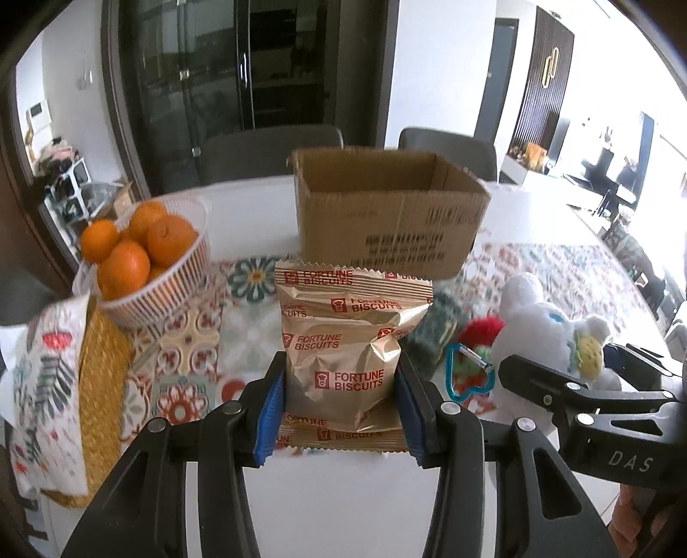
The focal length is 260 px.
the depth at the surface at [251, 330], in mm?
321 mm.
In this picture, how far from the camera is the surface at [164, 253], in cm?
28.0 cm.
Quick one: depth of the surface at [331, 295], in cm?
10.7 cm.
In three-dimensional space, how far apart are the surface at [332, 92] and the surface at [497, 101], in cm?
218.7 cm.
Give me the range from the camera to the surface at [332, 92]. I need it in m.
1.262 m.
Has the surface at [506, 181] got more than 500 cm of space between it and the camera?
No.
